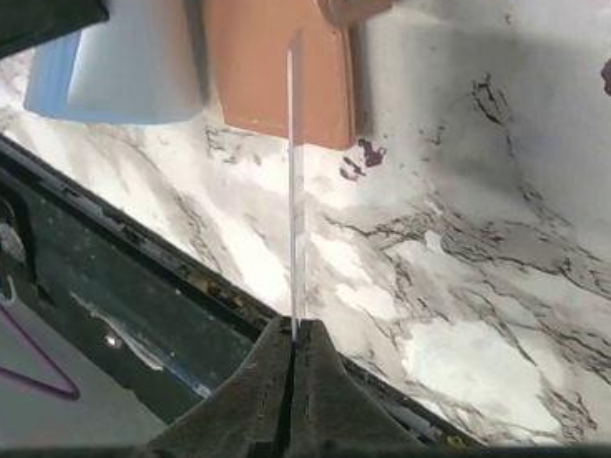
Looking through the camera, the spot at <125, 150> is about 31 cm away.
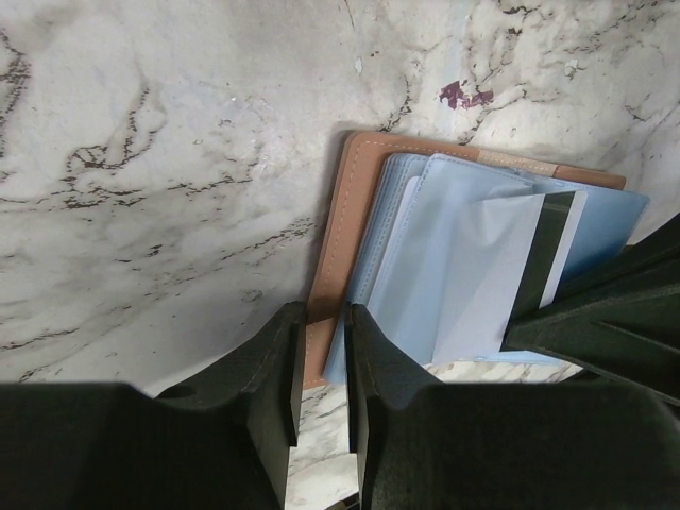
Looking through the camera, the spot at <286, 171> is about 13 cm away.
